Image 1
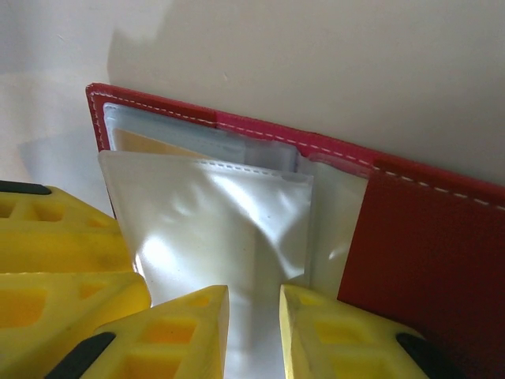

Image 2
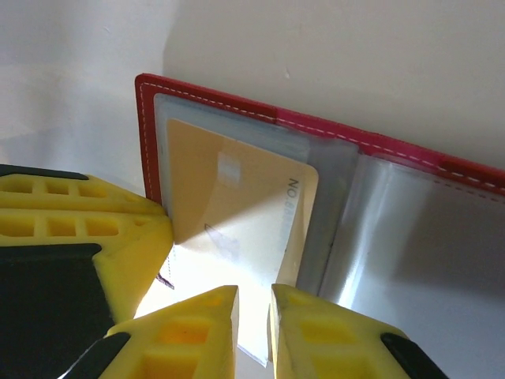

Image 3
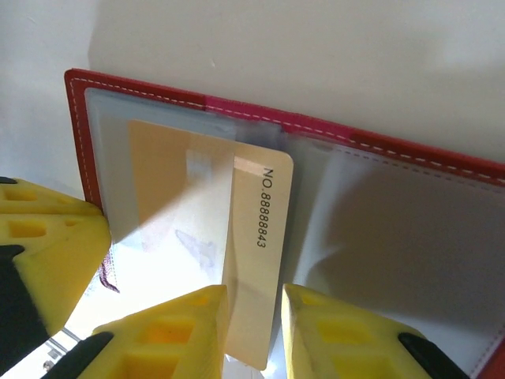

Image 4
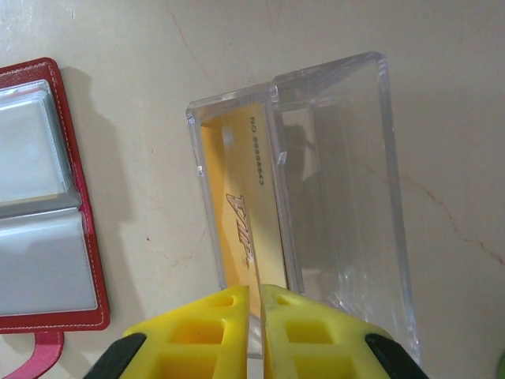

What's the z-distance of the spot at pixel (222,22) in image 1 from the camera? 3 inches
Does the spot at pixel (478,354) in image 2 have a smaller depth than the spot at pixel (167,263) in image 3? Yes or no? yes
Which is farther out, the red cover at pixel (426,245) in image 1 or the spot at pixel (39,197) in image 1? the spot at pixel (39,197) in image 1
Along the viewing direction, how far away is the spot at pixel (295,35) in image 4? 6 inches
